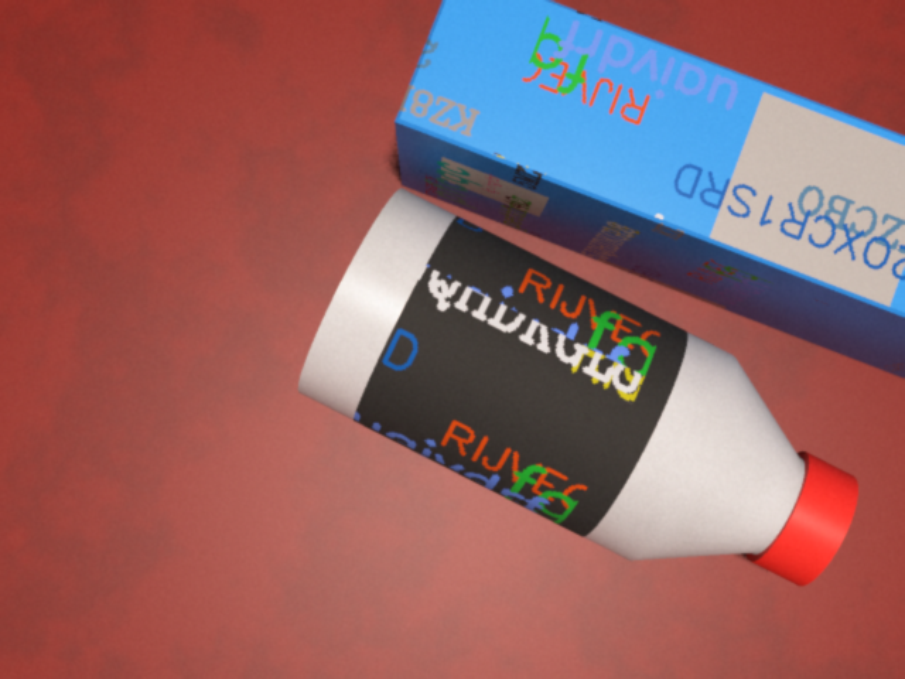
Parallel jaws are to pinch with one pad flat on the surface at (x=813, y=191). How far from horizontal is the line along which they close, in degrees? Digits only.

90

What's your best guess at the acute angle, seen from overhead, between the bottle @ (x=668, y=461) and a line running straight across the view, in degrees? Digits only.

27

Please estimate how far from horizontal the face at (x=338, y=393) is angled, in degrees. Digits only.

59

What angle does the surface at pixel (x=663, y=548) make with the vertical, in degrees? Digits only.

27

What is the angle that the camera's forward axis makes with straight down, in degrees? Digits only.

4

